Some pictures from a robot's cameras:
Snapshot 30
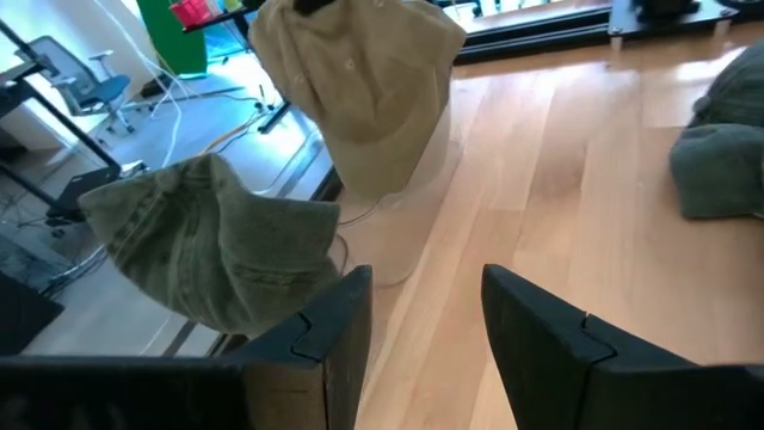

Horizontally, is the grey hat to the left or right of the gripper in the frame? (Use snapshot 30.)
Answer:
right
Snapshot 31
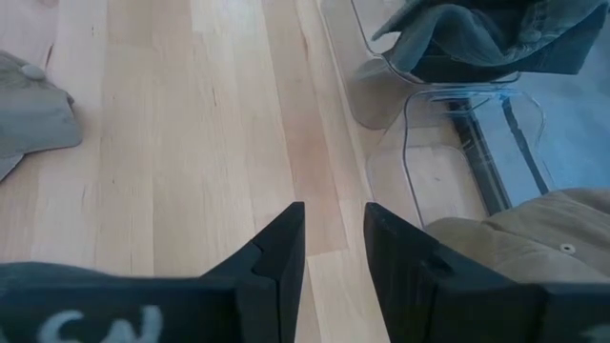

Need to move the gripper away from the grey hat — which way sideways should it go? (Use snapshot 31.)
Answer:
right
